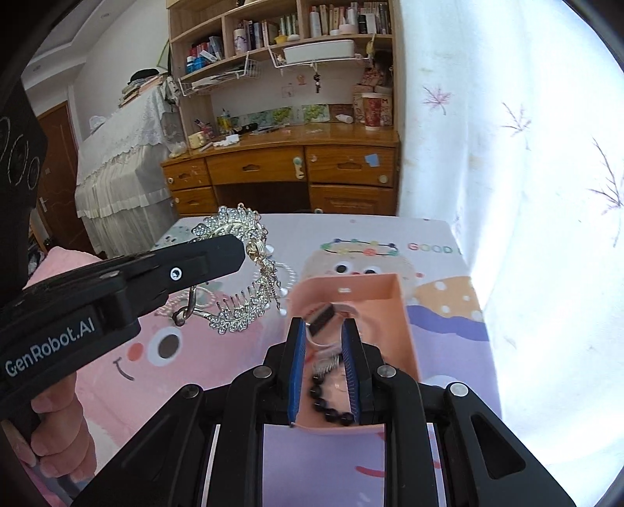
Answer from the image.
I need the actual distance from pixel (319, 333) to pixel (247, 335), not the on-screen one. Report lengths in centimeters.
9.8 centimeters

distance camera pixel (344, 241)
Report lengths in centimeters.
43.0 centimeters

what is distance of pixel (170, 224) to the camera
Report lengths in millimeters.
1274 millimeters

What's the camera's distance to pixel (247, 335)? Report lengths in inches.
11.7 inches

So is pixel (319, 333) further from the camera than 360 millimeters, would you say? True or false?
false

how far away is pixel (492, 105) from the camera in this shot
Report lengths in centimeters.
19.7 centimeters

